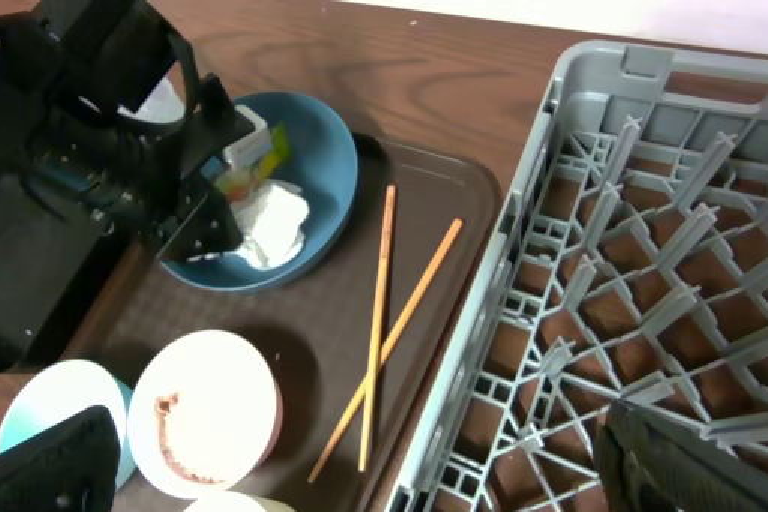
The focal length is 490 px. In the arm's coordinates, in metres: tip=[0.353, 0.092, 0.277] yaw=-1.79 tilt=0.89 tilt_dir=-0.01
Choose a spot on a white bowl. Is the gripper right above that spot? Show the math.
White bowl: pixel (212, 367)
Going straight down, the gripper lands at: (446, 479)
Offset right in the picture ≈ -0.185 m
Offset up in the picture ≈ 0.085 m
Picture right, in the arm's axes = (cos(yaw), sin(yaw)) = (cos(-1.79), sin(-1.79)) = (-0.217, -0.976)
Picture up, in the arm's axes = (-sin(yaw), cos(yaw)) = (0.976, -0.217)
Move = offset right * picture right + offset up * picture up = -0.185 * (-0.217, -0.976) + 0.085 * (0.976, -0.217) = (0.123, 0.162) m
Target = tip + move = (0.353, 0.092) + (0.123, 0.162) = (0.476, 0.254) m
Distance to move = sqrt(0.123^2 + 0.162^2) = 0.203 m
Lined up (within 0.02 m)? 0.203 >= 0.02, so no
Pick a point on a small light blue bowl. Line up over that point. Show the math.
Small light blue bowl: pixel (318, 167)
Going straight down, the gripper lands at: (446, 479)
Offset right in the picture ≈ -0.100 m
Offset up in the picture ≈ 0.274 m
Picture right, in the arm's axes = (cos(yaw), sin(yaw)) = (cos(-1.79), sin(-1.79)) = (-0.217, -0.976)
Picture up, in the arm's axes = (-sin(yaw), cos(yaw)) = (0.976, -0.217)
Move = offset right * picture right + offset up * picture up = -0.100 * (-0.217, -0.976) + 0.274 * (0.976, -0.217) = (0.289, 0.038) m
Target = tip + move = (0.353, 0.092) + (0.289, 0.038) = (0.642, 0.130) m
Distance to move = sqrt(0.289^2 + 0.038^2) = 0.291 m
Lined up before moving (within 0.02 m)? 0.291 >= 0.02, so no
